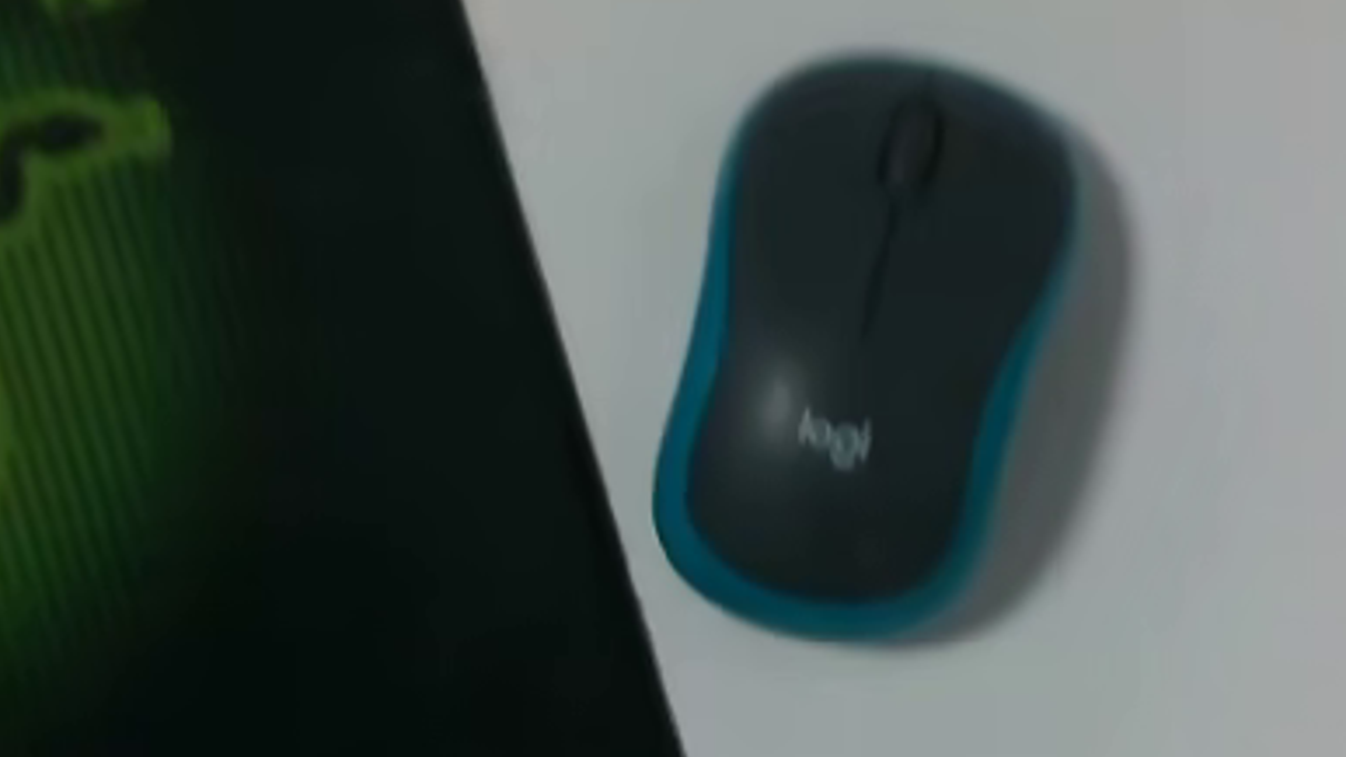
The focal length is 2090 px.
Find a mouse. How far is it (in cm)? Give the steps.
Pixel: (901, 200)
Edges: (801, 634), (933, 63)
Span in pixels = √((933 − 801)² + (634 − 63)²) = 586 px
Actual span ≈ 9.3 cm
Distance from the camera = focal length × actual span / span in pixels = 2090 × 9.3 / 586 = 33.2 cm
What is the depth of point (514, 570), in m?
0.358
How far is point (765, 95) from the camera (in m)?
0.337
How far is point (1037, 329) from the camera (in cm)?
32.3
